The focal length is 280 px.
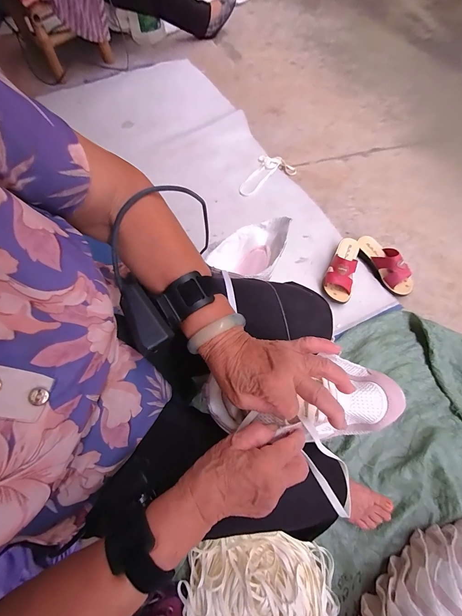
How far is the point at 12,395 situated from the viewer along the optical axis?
0.594 feet

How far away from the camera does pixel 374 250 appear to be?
931 mm

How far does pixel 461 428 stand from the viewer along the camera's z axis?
692 millimetres

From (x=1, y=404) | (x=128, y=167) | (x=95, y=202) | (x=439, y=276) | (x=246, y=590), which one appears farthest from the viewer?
(x=439, y=276)

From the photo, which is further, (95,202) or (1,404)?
(95,202)

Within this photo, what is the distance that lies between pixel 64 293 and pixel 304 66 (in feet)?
5.668

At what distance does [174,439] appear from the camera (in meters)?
0.332

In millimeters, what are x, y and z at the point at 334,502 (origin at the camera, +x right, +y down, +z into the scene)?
(114, 215, 286)

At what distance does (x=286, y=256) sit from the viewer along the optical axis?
3.109ft

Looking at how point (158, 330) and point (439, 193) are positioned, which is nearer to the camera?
point (158, 330)

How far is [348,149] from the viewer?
1202mm

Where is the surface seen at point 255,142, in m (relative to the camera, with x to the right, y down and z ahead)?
(0.099, -0.651, 1.216)

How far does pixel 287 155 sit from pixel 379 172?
36.4 cm

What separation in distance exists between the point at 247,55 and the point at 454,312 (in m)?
1.518

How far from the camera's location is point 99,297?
0.243 m

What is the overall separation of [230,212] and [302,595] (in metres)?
1.068

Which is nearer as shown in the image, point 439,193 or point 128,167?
point 128,167

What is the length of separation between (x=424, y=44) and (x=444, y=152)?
877 mm

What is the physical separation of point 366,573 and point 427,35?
2472 millimetres

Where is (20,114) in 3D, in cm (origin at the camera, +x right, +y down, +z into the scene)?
(-14.0, -12.6, 19.9)

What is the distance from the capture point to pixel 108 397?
0.277 meters

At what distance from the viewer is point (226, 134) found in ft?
4.147

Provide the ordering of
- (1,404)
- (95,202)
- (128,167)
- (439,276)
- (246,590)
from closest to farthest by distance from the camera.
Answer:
1. (1,404)
2. (95,202)
3. (128,167)
4. (246,590)
5. (439,276)
